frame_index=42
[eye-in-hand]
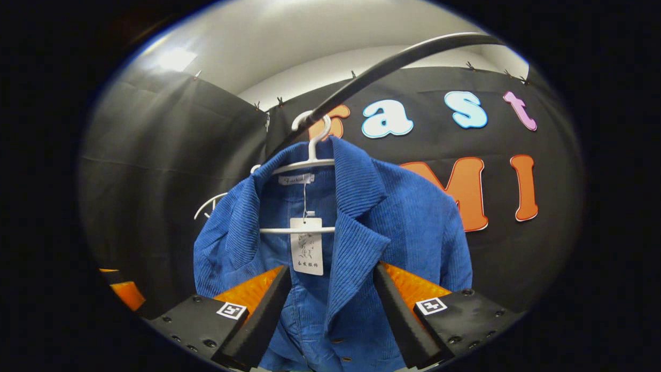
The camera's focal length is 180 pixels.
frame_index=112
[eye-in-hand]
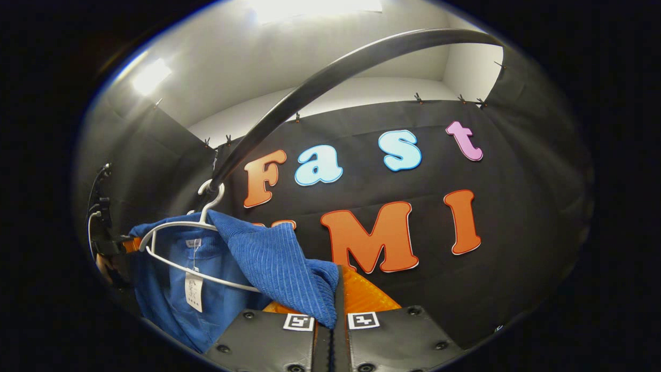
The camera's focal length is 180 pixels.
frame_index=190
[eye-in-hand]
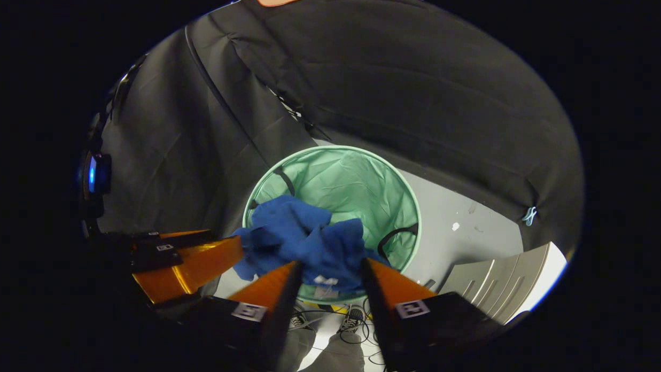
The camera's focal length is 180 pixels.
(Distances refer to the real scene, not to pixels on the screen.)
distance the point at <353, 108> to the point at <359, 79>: 7.8 inches
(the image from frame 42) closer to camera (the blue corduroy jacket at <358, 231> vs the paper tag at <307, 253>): The blue corduroy jacket
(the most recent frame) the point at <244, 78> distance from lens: 25.9 inches
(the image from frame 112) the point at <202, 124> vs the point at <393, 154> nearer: The point at <393, 154>
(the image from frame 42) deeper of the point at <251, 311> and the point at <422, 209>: The point at <422, 209>
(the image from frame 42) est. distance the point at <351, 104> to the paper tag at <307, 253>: 34.7 inches
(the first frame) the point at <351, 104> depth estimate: 33.1 inches
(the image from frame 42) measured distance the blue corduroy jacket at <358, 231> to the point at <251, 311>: 4.7 inches
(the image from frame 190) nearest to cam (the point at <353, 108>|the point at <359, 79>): The point at <359, 79>
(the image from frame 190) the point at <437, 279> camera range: 25.2 inches
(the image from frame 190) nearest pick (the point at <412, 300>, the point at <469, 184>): The point at <412, 300>
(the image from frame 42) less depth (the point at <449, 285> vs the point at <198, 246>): The point at <449, 285>
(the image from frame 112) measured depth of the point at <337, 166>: 31.4 inches
